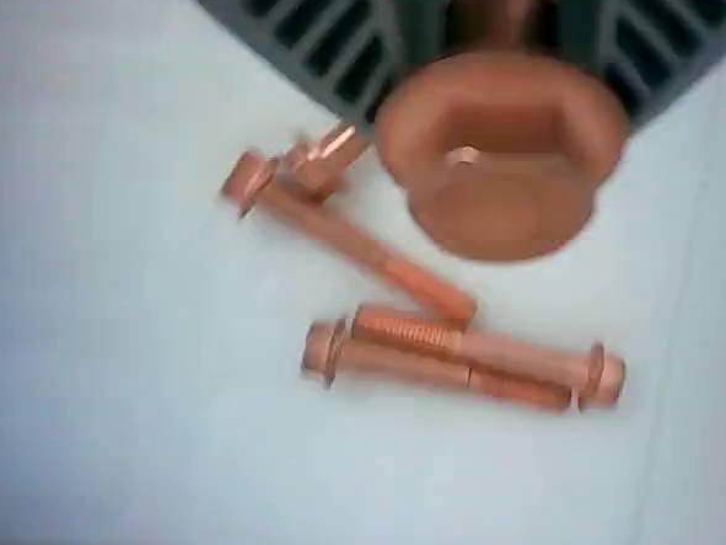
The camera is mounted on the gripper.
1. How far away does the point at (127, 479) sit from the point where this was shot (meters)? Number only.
0.309
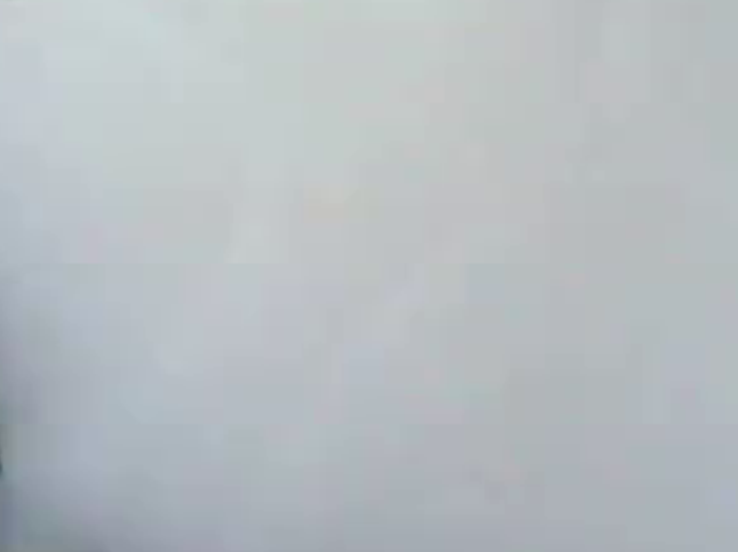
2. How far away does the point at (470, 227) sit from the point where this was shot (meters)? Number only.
0.287
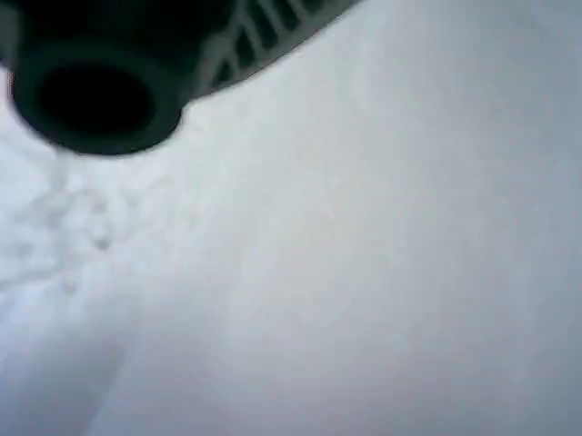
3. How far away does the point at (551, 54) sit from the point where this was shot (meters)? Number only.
0.151
